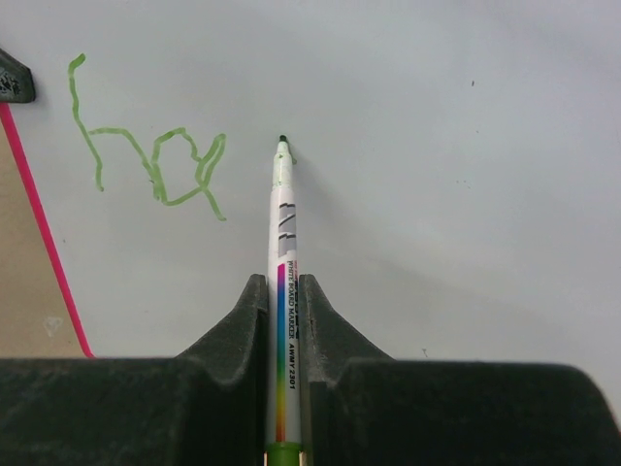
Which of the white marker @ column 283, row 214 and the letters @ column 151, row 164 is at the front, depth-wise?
The white marker.
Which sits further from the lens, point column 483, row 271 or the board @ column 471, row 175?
Point column 483, row 271.
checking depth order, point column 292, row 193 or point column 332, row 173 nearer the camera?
It's point column 292, row 193.
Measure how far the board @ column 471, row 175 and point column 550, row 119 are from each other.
39 millimeters or so.
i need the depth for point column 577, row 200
The depth is 210 millimeters.
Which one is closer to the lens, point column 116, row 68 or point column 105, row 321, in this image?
The nearer one is point column 116, row 68.
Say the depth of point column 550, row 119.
Estimated at 186 millimeters.
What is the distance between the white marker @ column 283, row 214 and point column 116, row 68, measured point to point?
Roughly 99 millimeters in a straight line.
